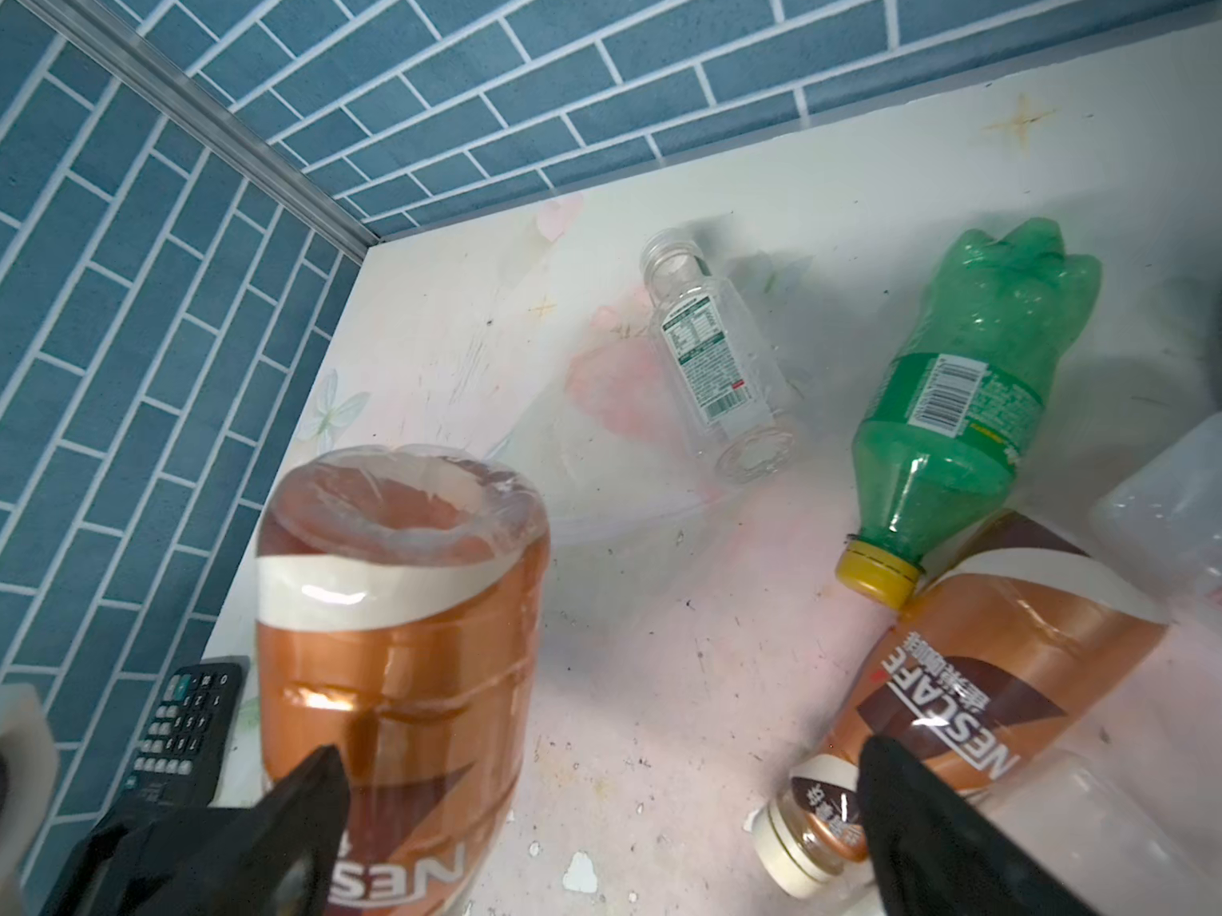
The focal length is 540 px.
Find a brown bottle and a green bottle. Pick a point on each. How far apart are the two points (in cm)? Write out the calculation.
Brown bottle: at (1027, 631), depth ≈ 17.7 cm
Green bottle: at (947, 428), depth ≈ 21.3 cm
Offset across the image ≈ 6.4 cm
Depth offset = 21.3 − 17.7 = 3.6 cm
Total distance = √(offset across the image² + depth offset²) = √(6.4² + 3.6²) = 7.3 cm
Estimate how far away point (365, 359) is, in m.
0.593
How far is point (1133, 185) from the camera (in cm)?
26.3
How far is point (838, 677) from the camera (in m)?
0.256
